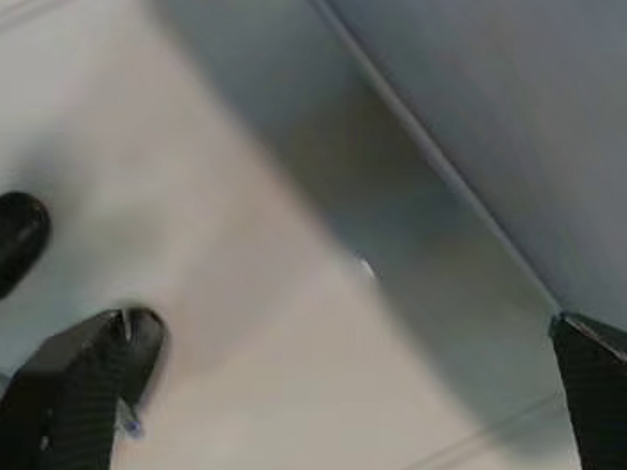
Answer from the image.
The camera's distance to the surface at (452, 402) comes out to 70.5cm.
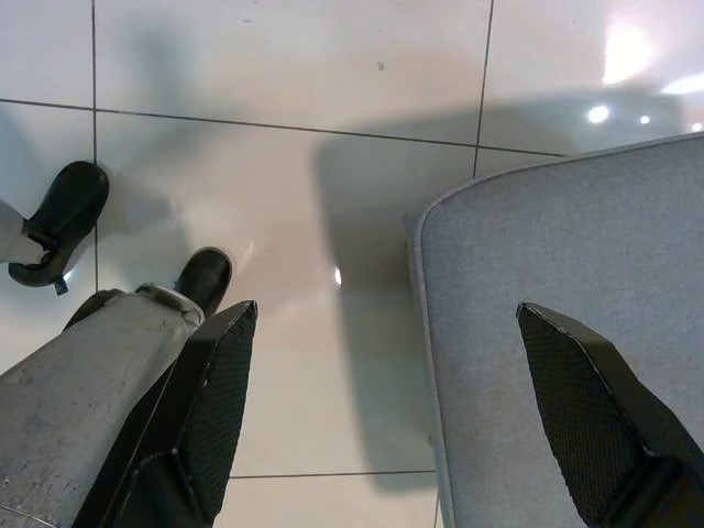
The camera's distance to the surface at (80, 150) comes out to 59.1cm.
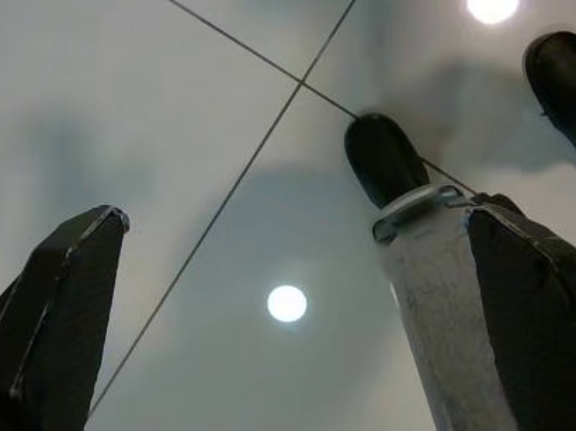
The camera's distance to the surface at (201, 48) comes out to 61.5cm.
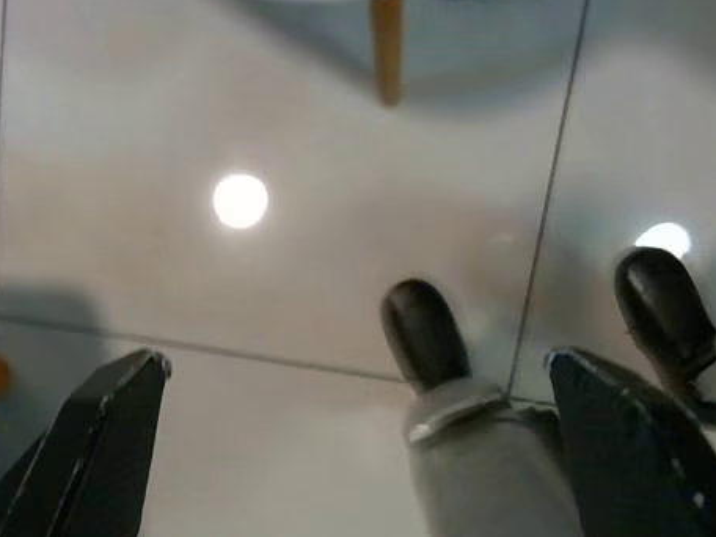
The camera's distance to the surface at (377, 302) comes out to 70.6cm.
